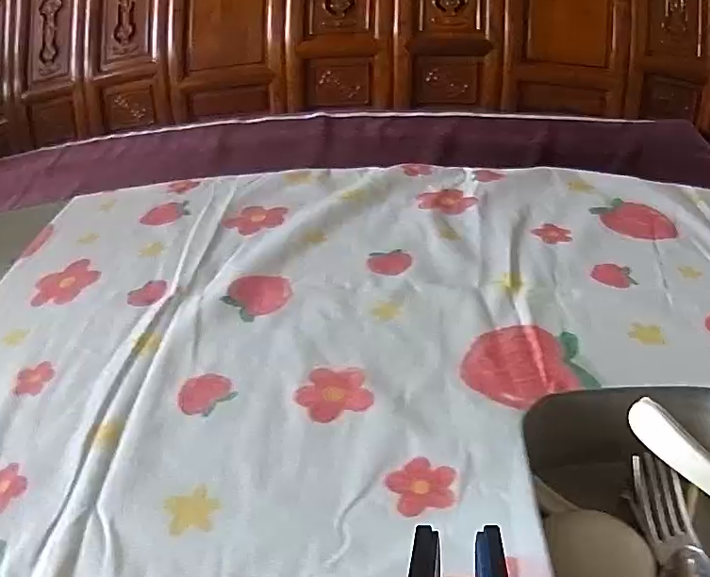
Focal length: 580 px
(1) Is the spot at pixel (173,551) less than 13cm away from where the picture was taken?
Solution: No
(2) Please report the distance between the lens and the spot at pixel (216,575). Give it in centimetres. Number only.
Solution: 23.5
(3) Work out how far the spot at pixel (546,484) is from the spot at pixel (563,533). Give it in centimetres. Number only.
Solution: 4.9
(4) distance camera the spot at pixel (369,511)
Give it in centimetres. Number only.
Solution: 26.0
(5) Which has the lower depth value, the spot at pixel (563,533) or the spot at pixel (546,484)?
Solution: spot at pixel (563,533)
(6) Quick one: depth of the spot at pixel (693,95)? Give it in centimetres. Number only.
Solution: 107.5
